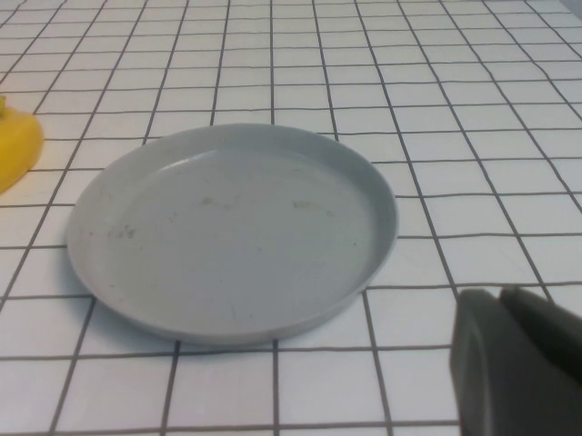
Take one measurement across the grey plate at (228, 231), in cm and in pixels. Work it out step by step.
True size ≈ 18.8 cm
Edge pixels: (65, 234), (396, 234)
Size in the image = 396 - 65 = 331 px
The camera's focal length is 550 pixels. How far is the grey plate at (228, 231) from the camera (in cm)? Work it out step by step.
Distance = focal length · true size / size in the image = 550 · 18.8 / 331 = 31.2 cm
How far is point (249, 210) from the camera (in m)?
0.356
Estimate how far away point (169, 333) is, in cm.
27.1
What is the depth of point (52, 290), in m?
0.309
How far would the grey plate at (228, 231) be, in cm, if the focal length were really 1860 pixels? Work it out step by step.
Distance = focal length · true size / size in the image = 1860 · 18.8 / 331 = 105.6 cm
